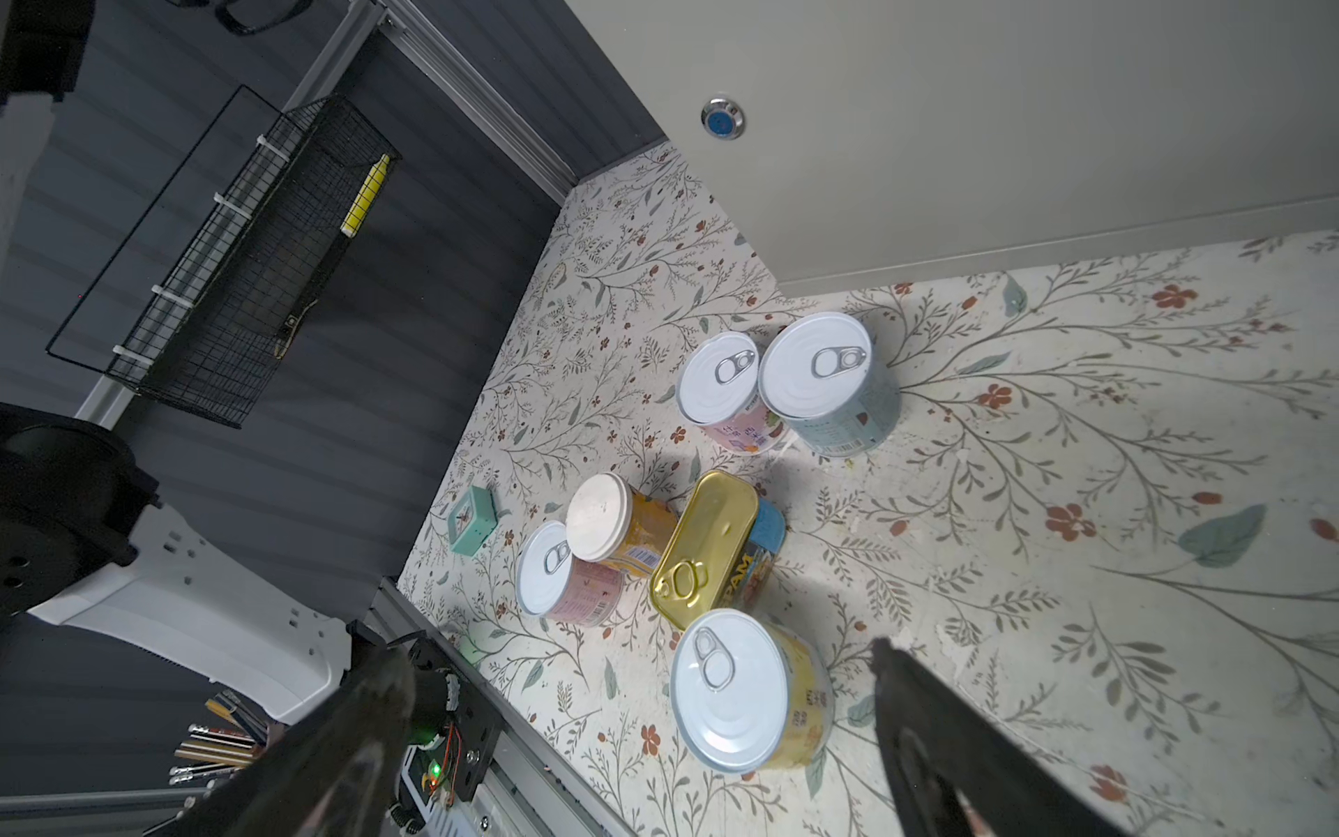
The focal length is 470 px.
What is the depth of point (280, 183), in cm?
61.4
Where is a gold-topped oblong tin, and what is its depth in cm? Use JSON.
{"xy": [707, 543], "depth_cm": 31.8}
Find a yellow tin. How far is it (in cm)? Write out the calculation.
Location: (728, 688)
Endpoints: (670, 699), (827, 679)
Size in pixels = √((827 − 670)² + (699 − 679)²) = 158 px
Actual size ≈ 9.0 cm
Distance = focal length × actual size ÷ size in pixels = 470 × 9.0 ÷ 158 = 26.8 cm
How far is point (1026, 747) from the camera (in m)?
0.22
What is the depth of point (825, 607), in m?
0.30
